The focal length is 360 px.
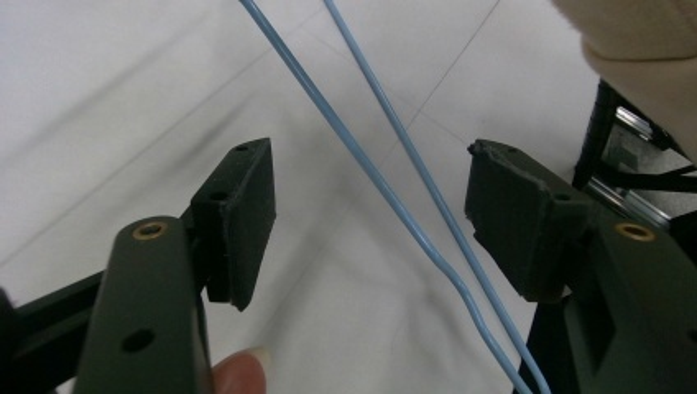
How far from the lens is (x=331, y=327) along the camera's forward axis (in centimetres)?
15.1

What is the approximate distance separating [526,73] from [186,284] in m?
0.278

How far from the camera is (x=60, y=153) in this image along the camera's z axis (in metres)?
0.149

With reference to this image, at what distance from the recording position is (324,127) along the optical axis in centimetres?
19.3

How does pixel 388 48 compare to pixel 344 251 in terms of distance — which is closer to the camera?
pixel 344 251

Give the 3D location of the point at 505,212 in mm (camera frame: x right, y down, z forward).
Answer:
(42, 4, 96)

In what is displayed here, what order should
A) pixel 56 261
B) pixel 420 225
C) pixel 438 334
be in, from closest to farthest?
pixel 56 261 < pixel 438 334 < pixel 420 225

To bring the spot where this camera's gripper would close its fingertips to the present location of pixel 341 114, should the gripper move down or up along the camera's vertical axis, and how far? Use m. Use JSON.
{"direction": "up", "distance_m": 0.042}

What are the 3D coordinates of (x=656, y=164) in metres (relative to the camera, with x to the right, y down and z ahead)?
(1.120, -0.118, 1.285)

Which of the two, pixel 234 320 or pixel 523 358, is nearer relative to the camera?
pixel 234 320

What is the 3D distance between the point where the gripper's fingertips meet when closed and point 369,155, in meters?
0.088

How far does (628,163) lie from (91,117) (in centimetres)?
157.5

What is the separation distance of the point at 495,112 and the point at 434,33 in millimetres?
72

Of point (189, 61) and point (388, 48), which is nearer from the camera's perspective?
point (189, 61)

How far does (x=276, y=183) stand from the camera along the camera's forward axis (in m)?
0.171

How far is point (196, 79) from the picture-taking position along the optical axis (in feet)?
0.599

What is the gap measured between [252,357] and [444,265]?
0.317ft

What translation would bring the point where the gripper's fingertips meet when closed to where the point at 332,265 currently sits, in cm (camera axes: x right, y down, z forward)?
(-1.2, 3.6, 5.5)

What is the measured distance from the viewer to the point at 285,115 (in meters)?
0.189

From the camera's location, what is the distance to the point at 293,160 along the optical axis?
0.179m

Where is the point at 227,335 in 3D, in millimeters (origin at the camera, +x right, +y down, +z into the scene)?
(-47, 54, 139)

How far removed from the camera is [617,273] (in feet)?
0.207

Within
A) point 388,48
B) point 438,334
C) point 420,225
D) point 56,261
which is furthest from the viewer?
point 388,48

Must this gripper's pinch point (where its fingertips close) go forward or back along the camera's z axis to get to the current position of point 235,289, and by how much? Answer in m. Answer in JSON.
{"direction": "back", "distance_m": 0.023}

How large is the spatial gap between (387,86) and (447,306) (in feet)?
0.432

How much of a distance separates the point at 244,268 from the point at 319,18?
0.192 metres

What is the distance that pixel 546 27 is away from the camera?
294 mm
